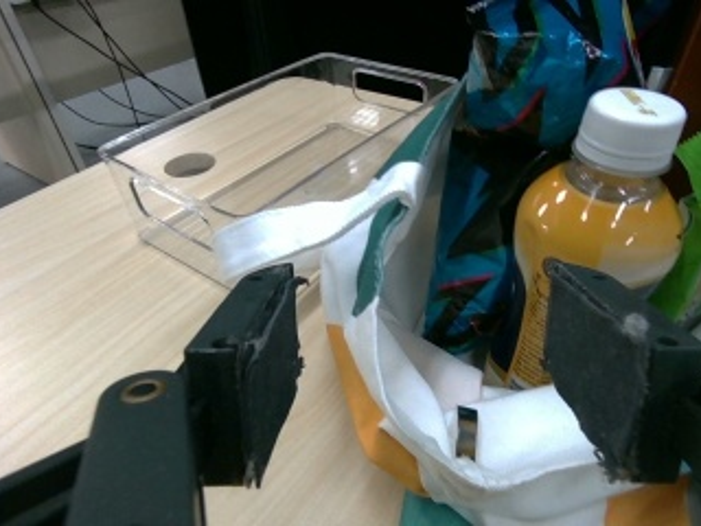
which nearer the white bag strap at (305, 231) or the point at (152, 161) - The white bag strap at (305, 231)
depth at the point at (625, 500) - 18.8 cm
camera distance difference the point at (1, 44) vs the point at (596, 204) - 116.1 cm
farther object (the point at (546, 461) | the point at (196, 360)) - The point at (546, 461)
